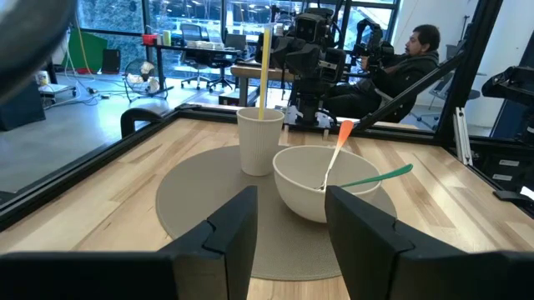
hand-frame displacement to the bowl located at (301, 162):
Right: 0.042 m, down: 0.110 m, forward: 0.314 m
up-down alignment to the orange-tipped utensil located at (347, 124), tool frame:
Down: 0.058 m
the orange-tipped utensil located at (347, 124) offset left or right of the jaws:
Right: 0.124 m
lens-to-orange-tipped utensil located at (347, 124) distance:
0.463 m
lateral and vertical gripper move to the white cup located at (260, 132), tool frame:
Left: 0.025 m, down: 0.066 m
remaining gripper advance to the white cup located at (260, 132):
0.337 m
